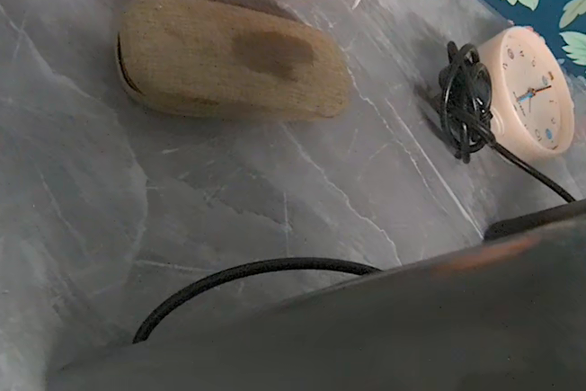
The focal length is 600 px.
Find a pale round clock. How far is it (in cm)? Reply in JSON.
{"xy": [529, 90], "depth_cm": 59.0}
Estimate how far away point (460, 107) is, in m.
0.492
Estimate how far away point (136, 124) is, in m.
0.339
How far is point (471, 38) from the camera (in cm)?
60.5
